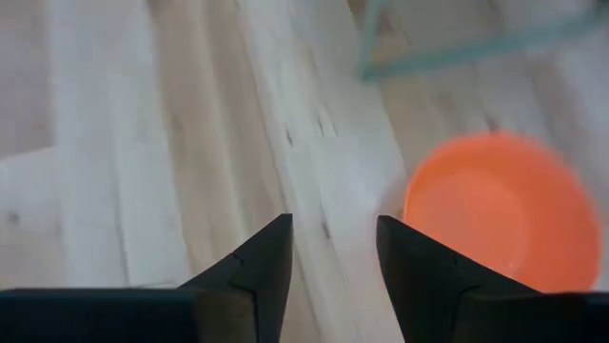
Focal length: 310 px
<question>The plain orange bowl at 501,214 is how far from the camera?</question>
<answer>Approximately 9.0 in.</answer>
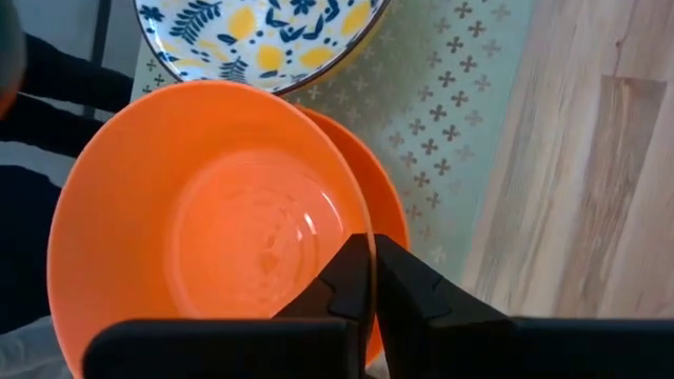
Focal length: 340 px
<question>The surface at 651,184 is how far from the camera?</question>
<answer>Approximately 9.5 in.</answer>
